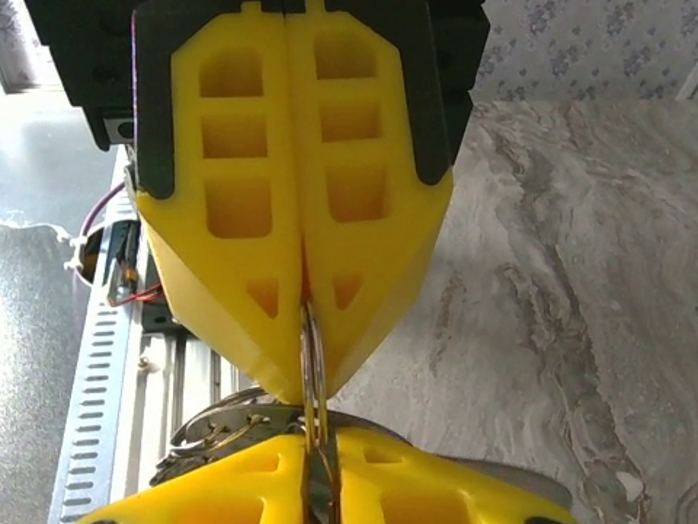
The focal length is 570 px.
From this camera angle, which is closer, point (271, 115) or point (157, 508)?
point (157, 508)

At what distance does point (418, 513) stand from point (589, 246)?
0.595 metres

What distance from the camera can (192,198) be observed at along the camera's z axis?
87 millimetres

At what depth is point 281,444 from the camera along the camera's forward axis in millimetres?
85

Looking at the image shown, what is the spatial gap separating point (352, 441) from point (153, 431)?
39.0 centimetres

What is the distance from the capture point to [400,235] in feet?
0.297

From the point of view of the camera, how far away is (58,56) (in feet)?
0.386

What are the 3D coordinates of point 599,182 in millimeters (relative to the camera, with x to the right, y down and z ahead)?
(299, -95, 691)

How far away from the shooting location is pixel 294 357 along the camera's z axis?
86 millimetres

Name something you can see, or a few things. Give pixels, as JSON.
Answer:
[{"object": "keyring", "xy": [314, 367]}]

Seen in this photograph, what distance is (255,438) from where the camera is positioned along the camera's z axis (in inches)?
4.66

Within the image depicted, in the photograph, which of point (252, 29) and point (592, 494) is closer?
point (252, 29)

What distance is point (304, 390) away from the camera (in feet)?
0.281

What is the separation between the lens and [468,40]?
13.6 cm

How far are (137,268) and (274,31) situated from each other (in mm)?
480

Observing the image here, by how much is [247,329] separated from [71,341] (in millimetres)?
452

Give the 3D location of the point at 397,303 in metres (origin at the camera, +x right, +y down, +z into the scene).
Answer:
(0.008, 0.007, 0.096)

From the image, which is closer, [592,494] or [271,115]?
[271,115]
